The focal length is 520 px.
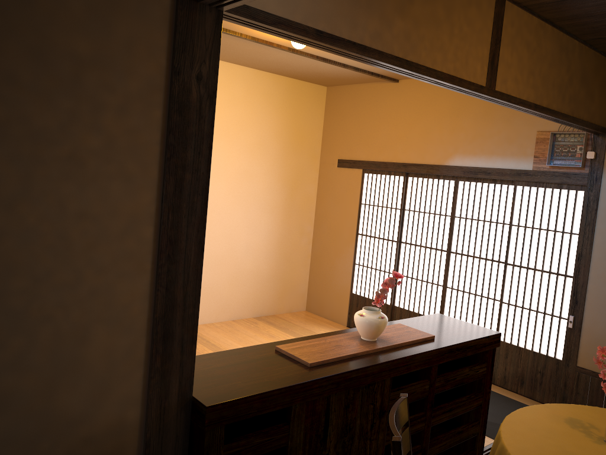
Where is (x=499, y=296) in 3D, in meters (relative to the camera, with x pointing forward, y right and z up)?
(7.04, 2.63, -1.13)

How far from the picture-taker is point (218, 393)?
209cm

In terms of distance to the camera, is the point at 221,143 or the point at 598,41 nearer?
the point at 598,41

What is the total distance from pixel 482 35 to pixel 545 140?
84.2 inches

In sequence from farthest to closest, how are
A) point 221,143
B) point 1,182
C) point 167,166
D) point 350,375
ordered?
1. point 221,143
2. point 350,375
3. point 167,166
4. point 1,182

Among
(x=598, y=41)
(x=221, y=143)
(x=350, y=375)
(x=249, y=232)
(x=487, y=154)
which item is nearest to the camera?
(x=350, y=375)

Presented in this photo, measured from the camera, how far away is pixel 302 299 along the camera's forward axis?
23.6ft

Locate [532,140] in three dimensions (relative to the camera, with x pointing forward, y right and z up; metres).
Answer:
(4.90, 2.14, 0.67)

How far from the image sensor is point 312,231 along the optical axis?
7.17 metres

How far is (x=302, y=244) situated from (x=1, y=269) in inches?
220

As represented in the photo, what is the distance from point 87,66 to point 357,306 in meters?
5.33

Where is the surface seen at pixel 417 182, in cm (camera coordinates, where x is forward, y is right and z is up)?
(594, 130, 34)

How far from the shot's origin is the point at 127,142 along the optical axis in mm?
1776

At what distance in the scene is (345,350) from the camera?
2.70 meters

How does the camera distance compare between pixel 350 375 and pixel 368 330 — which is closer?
pixel 350 375

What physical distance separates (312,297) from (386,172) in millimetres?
2059

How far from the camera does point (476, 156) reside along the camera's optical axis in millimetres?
5340

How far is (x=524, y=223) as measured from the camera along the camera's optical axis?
681 cm

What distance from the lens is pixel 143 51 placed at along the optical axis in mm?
1777

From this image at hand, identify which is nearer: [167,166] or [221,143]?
[167,166]

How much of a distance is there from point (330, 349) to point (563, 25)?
8.94 feet

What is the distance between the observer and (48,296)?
1668 mm

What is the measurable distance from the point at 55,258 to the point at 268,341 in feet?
14.2
